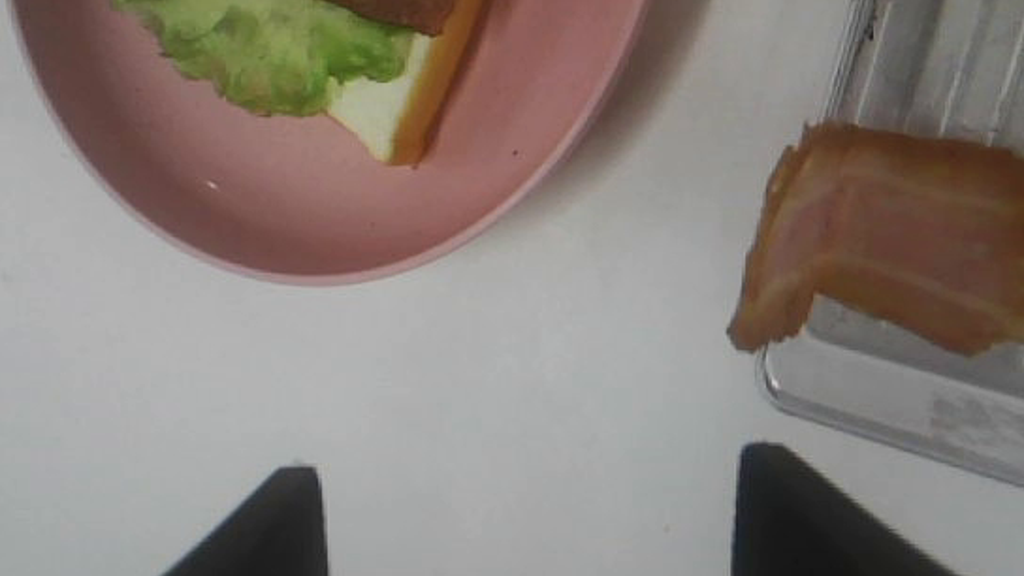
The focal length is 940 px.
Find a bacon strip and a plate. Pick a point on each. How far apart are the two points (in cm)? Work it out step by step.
Bacon strip: at (919, 232), depth ≈ 23.2 cm
Plate: at (275, 198), depth ≈ 29.1 cm
Gap across the image ≈ 17.4 cm
Depth gap = 29.1 - 23.2 = 5.9 cm
Straight-line distance = √(gap across the image² + depth gap²) = √(17.4² + 5.9²) = 18.4 cm
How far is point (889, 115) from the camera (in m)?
0.239
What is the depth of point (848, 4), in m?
0.240
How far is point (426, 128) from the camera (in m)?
0.271
